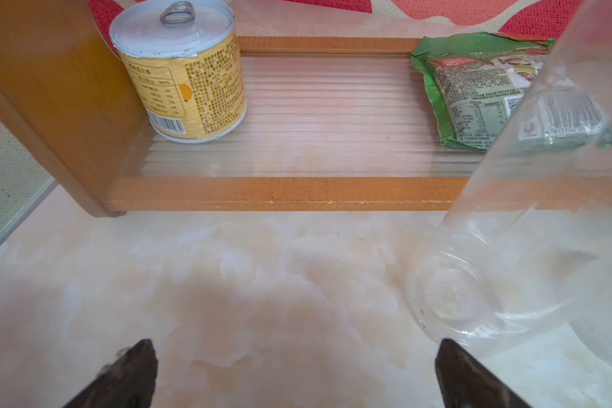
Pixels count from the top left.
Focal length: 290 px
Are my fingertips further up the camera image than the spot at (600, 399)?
yes
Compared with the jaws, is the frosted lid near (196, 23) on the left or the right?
left
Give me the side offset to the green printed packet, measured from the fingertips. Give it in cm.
14.1 cm right
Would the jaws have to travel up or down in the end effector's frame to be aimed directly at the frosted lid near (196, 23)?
up
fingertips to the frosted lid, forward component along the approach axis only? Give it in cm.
14.1 cm
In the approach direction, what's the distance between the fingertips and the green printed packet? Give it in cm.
17.4 cm
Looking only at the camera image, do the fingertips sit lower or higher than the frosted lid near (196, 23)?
lower
